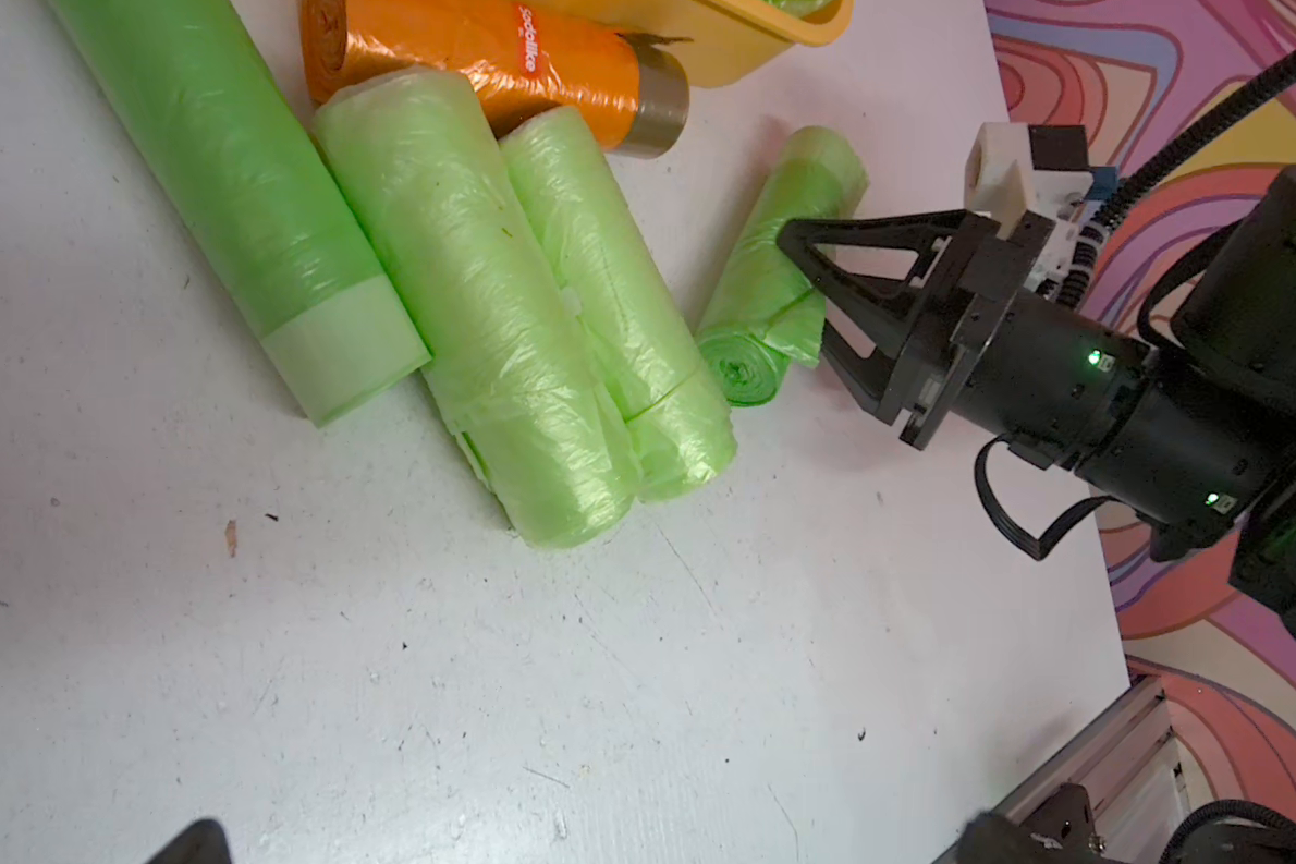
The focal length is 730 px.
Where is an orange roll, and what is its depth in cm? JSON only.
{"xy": [383, 13], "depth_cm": 22.3}
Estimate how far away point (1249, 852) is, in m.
0.350
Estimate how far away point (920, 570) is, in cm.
43.0
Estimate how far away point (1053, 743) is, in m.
0.497
